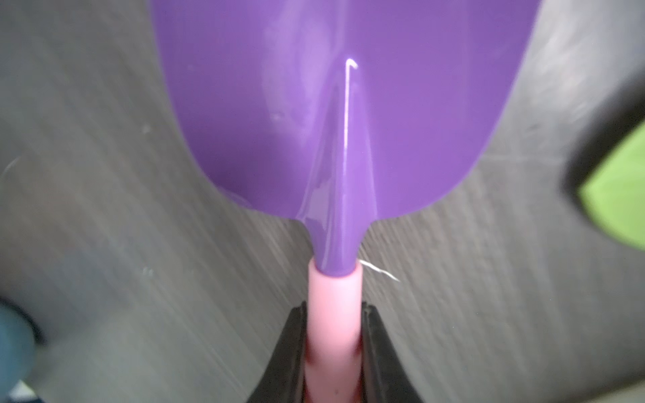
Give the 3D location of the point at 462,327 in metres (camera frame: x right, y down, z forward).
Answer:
(0.061, 0.057, 0.102)

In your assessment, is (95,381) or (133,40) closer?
(133,40)

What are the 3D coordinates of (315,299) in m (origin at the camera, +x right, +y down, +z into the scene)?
(-0.004, 0.032, 0.072)

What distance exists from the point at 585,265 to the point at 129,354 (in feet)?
0.83

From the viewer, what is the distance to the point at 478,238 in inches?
3.42

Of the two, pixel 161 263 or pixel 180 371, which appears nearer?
pixel 161 263

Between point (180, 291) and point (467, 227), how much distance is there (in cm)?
14.5

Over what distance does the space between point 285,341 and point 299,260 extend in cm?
3.6

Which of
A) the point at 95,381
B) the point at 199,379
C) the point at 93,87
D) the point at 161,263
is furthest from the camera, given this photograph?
the point at 95,381

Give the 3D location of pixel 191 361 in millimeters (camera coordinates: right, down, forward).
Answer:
(-87, 101, 144)

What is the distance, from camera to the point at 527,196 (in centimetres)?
7.9

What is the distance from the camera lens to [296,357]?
0.07 m

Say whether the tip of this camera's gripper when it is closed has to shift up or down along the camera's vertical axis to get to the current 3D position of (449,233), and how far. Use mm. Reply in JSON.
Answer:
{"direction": "up", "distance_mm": 36}

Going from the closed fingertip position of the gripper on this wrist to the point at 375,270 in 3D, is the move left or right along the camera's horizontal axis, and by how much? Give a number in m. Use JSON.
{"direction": "right", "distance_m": 0.021}

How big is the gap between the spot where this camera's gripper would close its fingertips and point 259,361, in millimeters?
70

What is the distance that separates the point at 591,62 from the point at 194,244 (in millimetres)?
161

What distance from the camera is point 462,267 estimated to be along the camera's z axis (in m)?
0.09

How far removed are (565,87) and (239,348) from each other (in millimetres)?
181

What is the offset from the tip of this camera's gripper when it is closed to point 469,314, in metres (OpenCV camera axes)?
(0.062, -0.001, 0.003)

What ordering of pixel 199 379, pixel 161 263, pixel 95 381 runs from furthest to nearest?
1. pixel 95 381
2. pixel 199 379
3. pixel 161 263

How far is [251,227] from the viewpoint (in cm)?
10.2

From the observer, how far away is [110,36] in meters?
0.09

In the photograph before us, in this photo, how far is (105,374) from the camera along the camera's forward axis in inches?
6.62

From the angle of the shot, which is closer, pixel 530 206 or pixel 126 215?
pixel 530 206

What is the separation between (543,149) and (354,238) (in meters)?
0.07

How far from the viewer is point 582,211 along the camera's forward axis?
7.7cm

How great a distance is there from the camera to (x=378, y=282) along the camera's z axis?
0.10 metres
